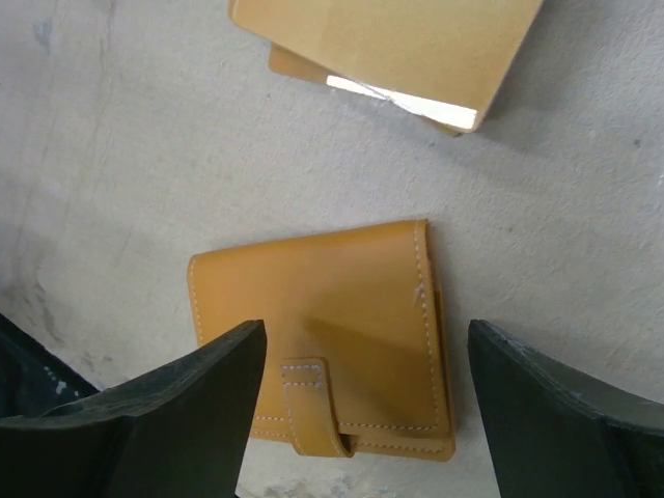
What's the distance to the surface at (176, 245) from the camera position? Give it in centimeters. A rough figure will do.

around 22 cm

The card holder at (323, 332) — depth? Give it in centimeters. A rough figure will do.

around 16 cm

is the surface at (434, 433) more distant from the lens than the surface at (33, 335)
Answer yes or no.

no

